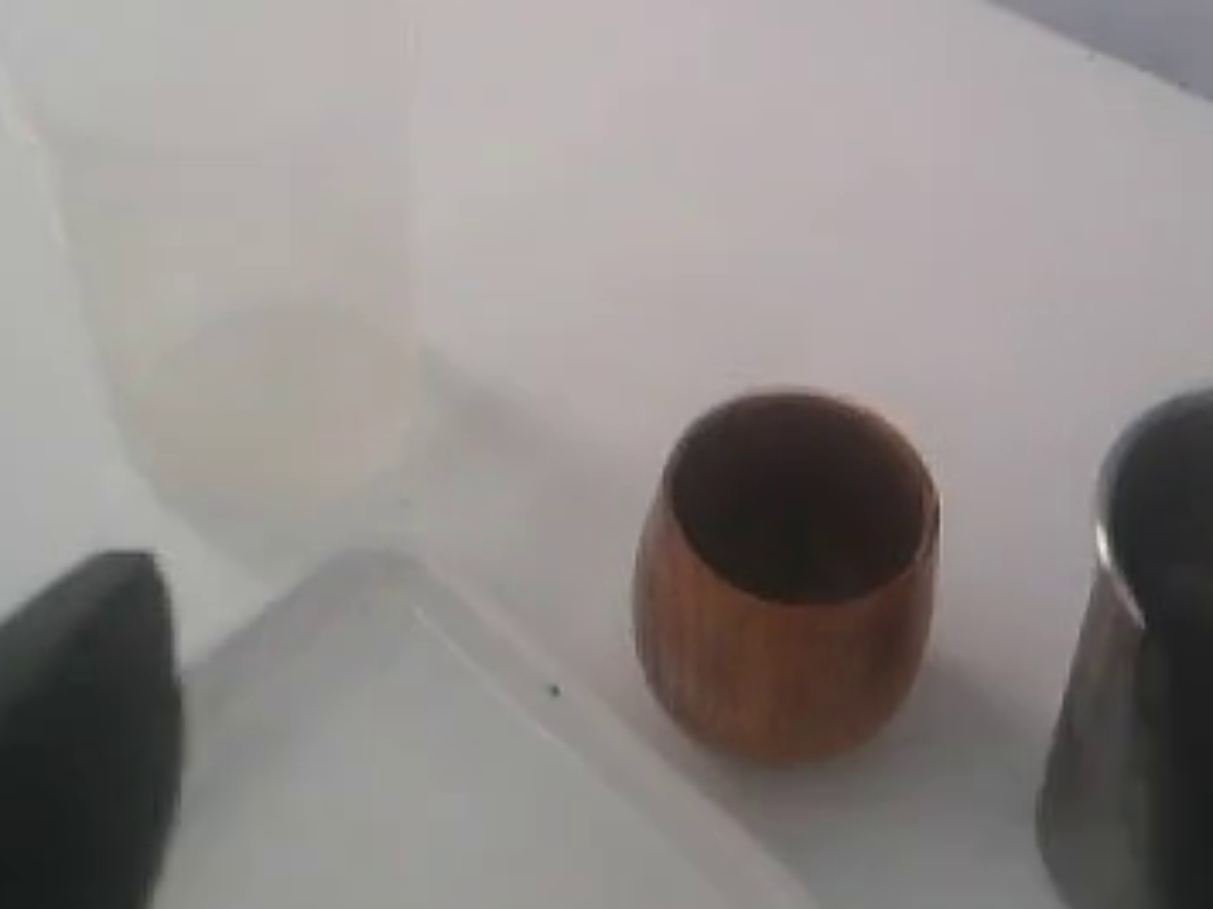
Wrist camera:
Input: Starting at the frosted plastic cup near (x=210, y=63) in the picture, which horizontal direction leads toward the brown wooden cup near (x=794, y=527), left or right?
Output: Right.
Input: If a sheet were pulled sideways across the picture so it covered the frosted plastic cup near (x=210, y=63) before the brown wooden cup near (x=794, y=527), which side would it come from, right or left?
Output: Left.
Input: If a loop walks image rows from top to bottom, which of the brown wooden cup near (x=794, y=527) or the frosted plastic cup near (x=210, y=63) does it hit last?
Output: The brown wooden cup.
